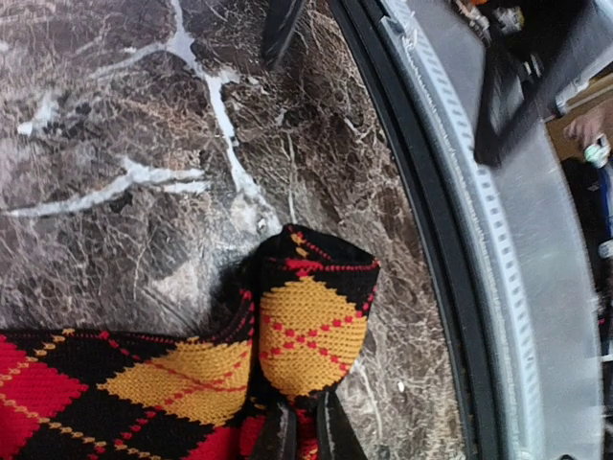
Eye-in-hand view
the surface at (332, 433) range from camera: 6.6 centimeters.
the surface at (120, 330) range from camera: 8.6 centimeters.
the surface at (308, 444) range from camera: 7.7 centimeters.
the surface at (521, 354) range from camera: 20.2 centimeters.
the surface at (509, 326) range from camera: 20.0 centimeters.
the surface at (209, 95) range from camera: 12.6 centimeters.
